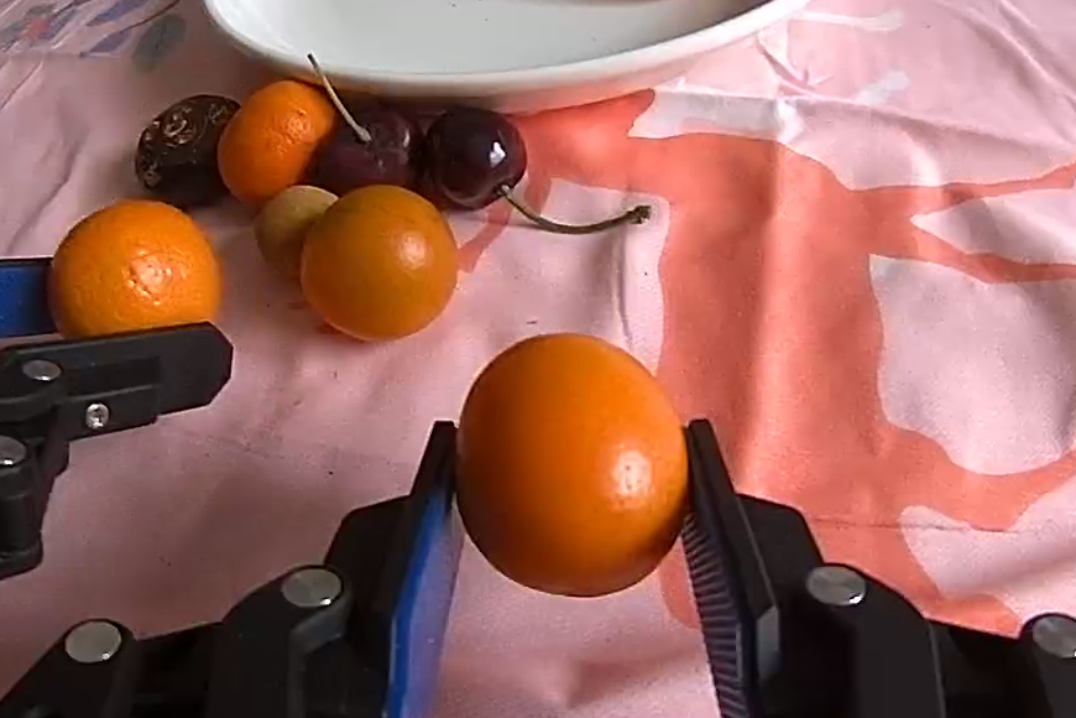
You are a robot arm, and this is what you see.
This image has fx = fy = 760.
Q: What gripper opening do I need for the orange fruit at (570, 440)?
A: 32 millimeters
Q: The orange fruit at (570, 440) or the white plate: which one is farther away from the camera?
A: the white plate
